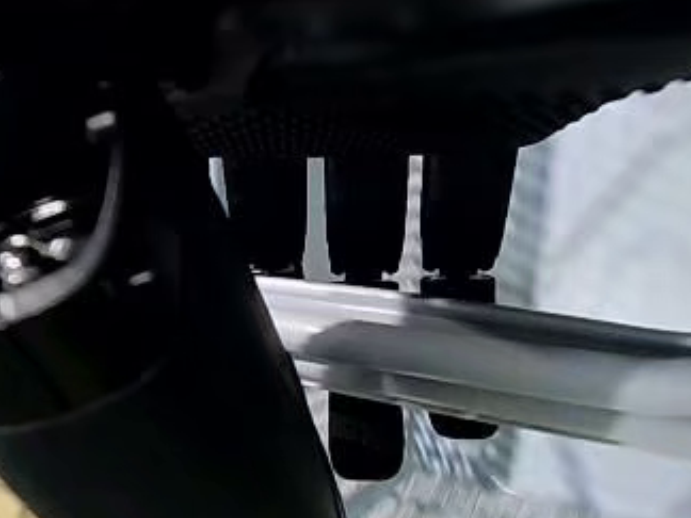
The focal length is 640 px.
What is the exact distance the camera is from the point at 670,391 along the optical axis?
10.2cm

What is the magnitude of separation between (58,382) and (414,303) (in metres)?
0.074

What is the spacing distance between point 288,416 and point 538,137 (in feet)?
0.157

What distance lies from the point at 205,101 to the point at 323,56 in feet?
0.042

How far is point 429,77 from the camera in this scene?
67 millimetres

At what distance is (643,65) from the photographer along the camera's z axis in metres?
0.069

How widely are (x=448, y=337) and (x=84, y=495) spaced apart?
69mm

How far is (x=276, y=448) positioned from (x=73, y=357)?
25 millimetres

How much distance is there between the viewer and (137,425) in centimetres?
5.6

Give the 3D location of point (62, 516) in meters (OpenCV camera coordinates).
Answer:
(-0.029, 0.026, 0.061)

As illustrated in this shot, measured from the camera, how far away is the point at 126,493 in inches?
2.34

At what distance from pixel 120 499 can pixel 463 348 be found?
66 mm

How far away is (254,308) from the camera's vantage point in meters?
0.066

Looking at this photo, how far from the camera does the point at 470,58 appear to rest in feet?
0.219

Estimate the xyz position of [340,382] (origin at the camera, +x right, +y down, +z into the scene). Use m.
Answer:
(-0.001, 0.022, 0.115)

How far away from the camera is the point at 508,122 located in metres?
0.081

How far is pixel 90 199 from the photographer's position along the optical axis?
0.055m

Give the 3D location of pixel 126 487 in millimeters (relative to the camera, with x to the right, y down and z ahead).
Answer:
(-21, 22, 59)
